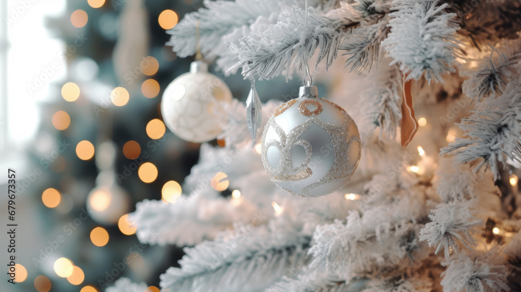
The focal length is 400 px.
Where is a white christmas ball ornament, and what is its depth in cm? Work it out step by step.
Pixel: (310, 145)
Endpoints: (307, 86), (314, 195)
Apparent span = sqrt((314 - 307)^2 + (195 - 86)^2) = 109 px
True span ≈ 9.0 cm
Depth = focal length * true span / apparent span = 400 * 9.0 / 109 = 33.0 cm
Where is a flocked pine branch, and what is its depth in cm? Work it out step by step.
Pixel: (294, 41)
Endpoints: (236, 64), (356, 14)
Apparent span = sqrt((356 - 236)^2 + (64 - 14)^2) = 130 px
True span ≈ 9.9 cm
Depth = focal length * true span / apparent span = 400 * 9.9 / 130 = 30.5 cm
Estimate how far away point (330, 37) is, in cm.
30.5
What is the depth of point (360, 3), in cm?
30.9
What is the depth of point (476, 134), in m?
0.283
